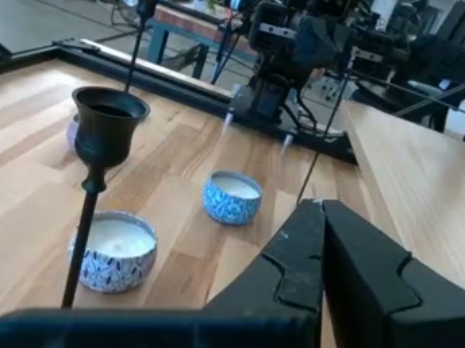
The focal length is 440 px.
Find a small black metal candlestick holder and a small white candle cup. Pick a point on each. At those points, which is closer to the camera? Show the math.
Small black metal candlestick holder: pixel (112, 109), depth ≈ 20.0 cm
Small white candle cup: pixel (122, 238), depth ≈ 34.0 cm
Comparison: 20.0 < 34.0
Closer to the camera: small black metal candlestick holder
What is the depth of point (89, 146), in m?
0.189
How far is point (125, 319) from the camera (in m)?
0.036
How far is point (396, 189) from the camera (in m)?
0.283
